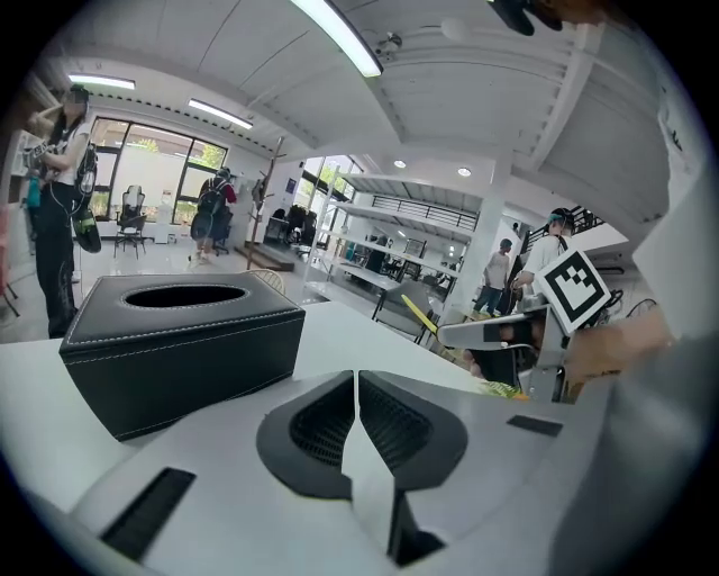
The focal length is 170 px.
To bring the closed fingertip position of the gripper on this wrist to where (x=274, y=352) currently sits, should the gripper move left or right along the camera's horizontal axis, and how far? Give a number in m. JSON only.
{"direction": "left", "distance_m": 0.093}

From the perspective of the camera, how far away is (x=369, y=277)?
2.18 metres

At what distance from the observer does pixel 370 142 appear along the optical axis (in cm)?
236.1

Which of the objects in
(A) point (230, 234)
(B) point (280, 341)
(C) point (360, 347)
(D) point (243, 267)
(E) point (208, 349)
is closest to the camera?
(E) point (208, 349)

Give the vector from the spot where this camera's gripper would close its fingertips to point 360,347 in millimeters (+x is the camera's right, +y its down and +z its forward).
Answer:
(-2, 62, 219)

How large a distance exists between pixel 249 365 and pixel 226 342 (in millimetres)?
40

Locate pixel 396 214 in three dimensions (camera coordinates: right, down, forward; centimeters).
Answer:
(45.8, -88.2, 186.2)

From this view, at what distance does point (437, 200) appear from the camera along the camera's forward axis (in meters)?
1.93

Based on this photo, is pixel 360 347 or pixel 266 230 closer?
pixel 360 347

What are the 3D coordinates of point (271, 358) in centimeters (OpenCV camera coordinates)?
(-8.9, 7.2, 15.9)

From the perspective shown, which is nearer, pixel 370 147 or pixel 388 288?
pixel 388 288

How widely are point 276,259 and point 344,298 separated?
2052mm

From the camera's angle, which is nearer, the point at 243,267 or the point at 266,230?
the point at 243,267

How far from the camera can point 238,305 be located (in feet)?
0.47

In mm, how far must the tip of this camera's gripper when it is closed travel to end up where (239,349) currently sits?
110

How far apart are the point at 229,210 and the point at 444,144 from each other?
4.51 m

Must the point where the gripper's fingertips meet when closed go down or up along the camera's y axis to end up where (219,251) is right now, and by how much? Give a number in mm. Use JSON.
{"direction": "up", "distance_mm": 904}

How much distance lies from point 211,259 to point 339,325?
3.52 metres

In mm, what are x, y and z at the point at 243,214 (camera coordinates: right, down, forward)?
(-2876, -1912, 3627)

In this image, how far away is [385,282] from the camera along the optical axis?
7.072 feet

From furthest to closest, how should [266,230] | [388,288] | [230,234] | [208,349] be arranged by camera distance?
[266,230] → [230,234] → [388,288] → [208,349]

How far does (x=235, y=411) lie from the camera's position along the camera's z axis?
0.13 m

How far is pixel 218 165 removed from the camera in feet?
9.47

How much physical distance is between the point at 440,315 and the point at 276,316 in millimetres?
1784

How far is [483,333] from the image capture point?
0.15 metres

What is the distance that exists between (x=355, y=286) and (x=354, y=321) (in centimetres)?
257.0

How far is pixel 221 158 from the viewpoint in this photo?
2.84 m
